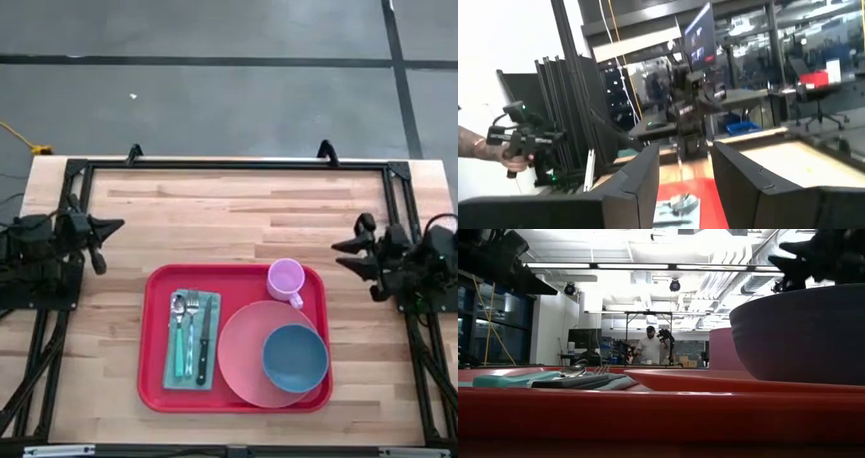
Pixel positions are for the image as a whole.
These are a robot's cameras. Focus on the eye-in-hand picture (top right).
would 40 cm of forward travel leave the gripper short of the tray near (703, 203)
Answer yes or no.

No.

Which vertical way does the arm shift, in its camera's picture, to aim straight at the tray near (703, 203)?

Down.

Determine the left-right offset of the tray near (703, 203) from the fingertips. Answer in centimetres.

Right 7.4 cm.

